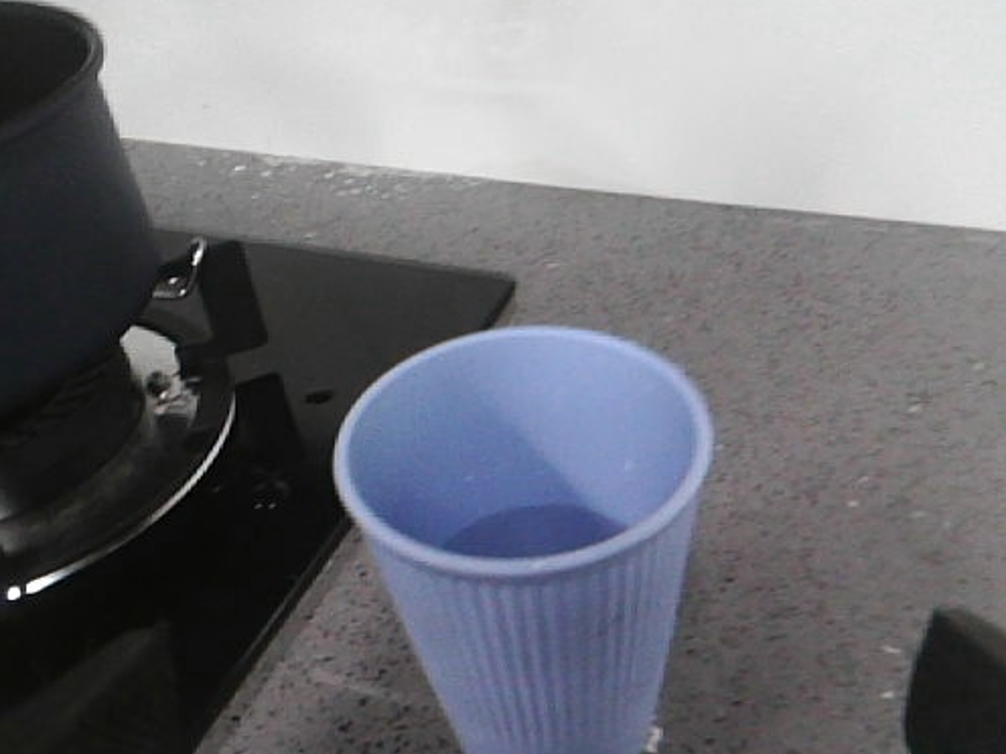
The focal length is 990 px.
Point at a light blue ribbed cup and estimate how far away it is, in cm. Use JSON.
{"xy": [524, 465], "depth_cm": 26.1}
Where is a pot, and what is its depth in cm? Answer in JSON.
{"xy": [27, 260], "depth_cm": 28.8}
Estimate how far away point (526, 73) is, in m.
0.498
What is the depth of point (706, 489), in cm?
35.5
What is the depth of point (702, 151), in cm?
49.4
